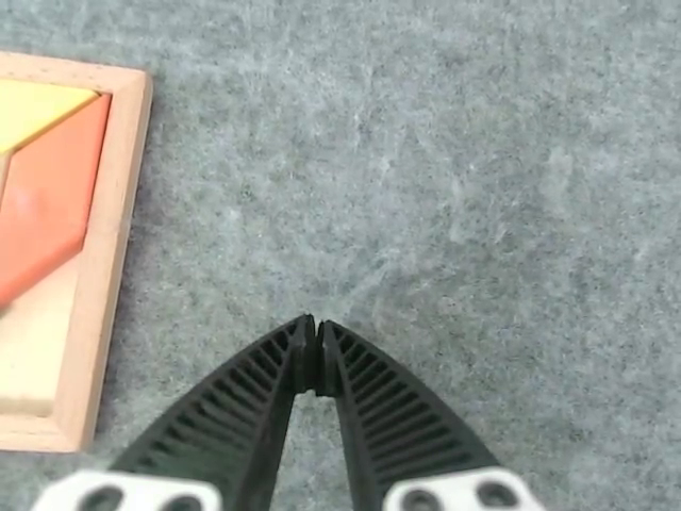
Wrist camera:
1. Find the depth of the surface at (565, 475).
A. 0.240 metres B. 0.166 metres C. 0.347 metres
B
2. How much greater is the camera distance to the surface at (338, 257) than to the surface at (438, 421)?
A. 0.081 metres B. 0.139 metres
A
3. Could you estimate how far the surface at (332, 425) is from the camera?
A. 0.082 metres B. 0.159 metres
B
4. Say the depth of the surface at (451, 291).
A. 0.092 metres B. 0.049 metres C. 0.175 metres
C
5. How far is the surface at (324, 246) from where the picture was taken?
A. 0.290 metres B. 0.172 metres
B
6. Is the surface at (331, 287) at less than 0.4 metres from the camera?
A. Yes B. No
A
7. distance the surface at (438, 421) and the surface at (331, 287)
A. 0.118 metres B. 0.058 metres C. 0.083 metres
C
